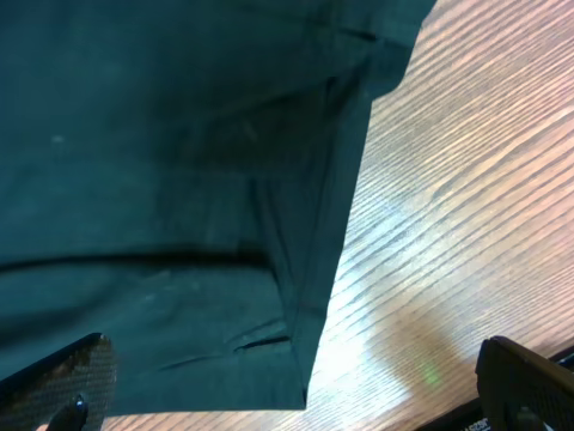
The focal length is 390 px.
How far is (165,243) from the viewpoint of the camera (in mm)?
235

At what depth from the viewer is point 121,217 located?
8.86 inches

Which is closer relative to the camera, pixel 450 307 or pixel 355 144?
pixel 355 144

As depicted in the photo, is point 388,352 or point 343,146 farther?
point 388,352

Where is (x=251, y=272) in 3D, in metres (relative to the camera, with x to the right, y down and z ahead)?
(-0.022, 0.036, 0.250)

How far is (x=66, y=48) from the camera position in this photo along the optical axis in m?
0.186

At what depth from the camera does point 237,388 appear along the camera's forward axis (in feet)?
0.941

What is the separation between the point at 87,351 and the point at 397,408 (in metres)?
0.307

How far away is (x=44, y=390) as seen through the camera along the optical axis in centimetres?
7.1

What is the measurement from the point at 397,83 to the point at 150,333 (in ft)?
0.715

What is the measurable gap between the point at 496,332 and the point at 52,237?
321 millimetres

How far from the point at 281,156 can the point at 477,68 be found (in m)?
0.120

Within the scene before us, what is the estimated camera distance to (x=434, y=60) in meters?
0.208

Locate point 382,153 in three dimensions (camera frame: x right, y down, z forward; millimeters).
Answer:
(56, -36, 228)

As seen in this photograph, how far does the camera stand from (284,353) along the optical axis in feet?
0.922

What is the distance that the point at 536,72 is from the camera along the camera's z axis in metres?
0.218

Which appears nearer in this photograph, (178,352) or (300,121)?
(300,121)

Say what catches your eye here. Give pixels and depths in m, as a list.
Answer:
- shirt (121, 180): 0.216 m
